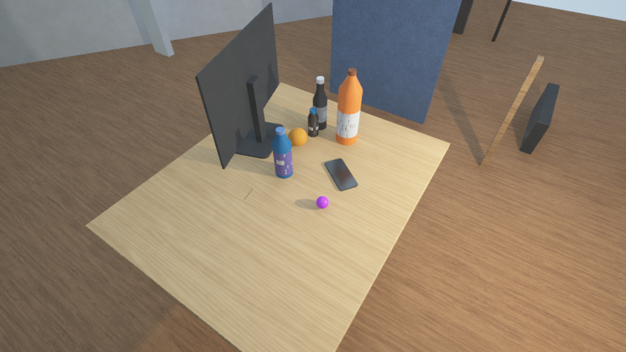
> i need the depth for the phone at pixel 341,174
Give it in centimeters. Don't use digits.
one hundred twenty centimetres
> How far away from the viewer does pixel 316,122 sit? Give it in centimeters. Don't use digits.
one hundred thirty-one centimetres
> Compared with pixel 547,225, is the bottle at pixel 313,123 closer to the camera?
yes
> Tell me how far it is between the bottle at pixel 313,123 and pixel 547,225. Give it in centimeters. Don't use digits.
one hundred forty-eight centimetres
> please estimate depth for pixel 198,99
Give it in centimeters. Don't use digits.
two hundred sixty-seven centimetres
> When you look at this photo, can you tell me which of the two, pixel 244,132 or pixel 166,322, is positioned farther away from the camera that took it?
pixel 166,322
